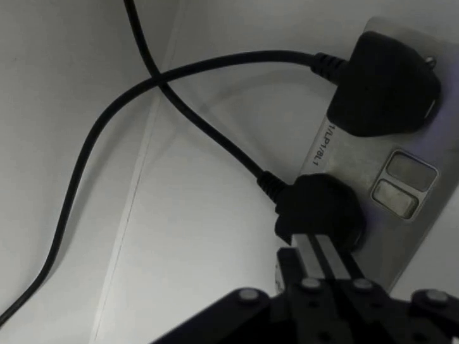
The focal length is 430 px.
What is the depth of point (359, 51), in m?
0.22
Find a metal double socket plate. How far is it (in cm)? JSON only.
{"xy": [402, 169], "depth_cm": 23.5}
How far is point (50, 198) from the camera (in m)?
0.36
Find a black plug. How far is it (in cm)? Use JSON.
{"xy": [389, 86], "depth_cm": 21.1}
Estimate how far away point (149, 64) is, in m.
0.31
